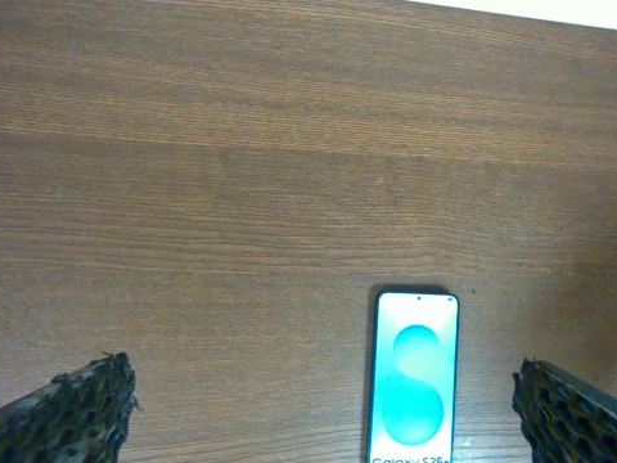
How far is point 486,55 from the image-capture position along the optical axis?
395 mm

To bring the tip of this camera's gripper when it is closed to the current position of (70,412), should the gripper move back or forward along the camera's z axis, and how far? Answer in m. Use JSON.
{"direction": "back", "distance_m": 0.019}

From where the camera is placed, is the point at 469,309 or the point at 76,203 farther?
the point at 469,309

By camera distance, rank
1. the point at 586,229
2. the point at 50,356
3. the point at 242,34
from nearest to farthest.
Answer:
1. the point at 50,356
2. the point at 242,34
3. the point at 586,229

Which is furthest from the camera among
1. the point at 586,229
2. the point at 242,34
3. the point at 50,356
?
the point at 586,229

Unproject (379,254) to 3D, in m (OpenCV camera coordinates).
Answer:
(0.064, 0.020, 0.368)

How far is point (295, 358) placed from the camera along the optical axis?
353 mm

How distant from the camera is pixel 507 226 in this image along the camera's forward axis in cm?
38.6

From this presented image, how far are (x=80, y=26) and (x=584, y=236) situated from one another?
492 mm

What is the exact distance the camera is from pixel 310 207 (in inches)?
14.29

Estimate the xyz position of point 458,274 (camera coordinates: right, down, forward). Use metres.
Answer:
(0.138, 0.040, 0.376)

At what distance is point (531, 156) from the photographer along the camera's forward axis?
394 millimetres

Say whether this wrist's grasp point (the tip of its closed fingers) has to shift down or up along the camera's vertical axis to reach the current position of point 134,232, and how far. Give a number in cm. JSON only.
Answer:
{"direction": "up", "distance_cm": 3.3}

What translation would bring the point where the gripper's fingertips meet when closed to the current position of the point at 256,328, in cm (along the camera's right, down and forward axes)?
(-4.7, 4.7, 25.6)

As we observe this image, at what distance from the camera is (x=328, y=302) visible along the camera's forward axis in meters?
0.360

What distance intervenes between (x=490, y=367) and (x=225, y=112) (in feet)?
1.078

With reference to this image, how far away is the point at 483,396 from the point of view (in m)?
0.372

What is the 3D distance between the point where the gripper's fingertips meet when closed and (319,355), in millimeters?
270

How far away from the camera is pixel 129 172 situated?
34.6 centimetres

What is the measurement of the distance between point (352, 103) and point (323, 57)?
0.160 feet

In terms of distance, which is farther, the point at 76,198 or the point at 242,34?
the point at 242,34

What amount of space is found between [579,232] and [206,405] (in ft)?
1.249

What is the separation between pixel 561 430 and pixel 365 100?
33.5 centimetres

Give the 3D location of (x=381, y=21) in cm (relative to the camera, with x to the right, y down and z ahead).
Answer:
(6.8, -19.5, 38.2)

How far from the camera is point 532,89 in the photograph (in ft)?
1.308

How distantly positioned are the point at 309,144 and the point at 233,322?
164 mm

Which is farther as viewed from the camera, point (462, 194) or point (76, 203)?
point (462, 194)
